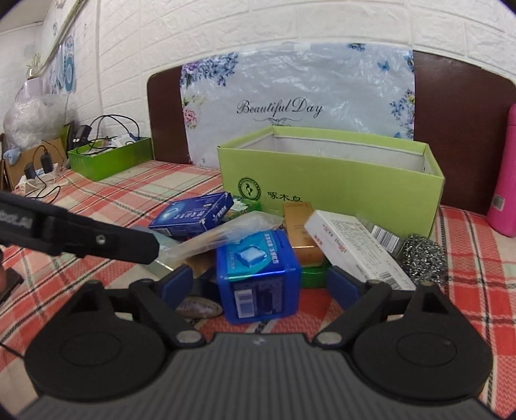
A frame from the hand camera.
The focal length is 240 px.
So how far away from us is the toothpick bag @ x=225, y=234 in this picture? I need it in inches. I'd say 7.0 inches.
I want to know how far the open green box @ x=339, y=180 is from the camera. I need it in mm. 243 millimeters from the camera.
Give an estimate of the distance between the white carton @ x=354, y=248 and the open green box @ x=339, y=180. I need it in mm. About 95 millimeters, straight-line.
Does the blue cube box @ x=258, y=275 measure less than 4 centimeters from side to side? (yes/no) no
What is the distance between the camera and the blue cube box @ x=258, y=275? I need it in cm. Depth: 15.1 centimeters.
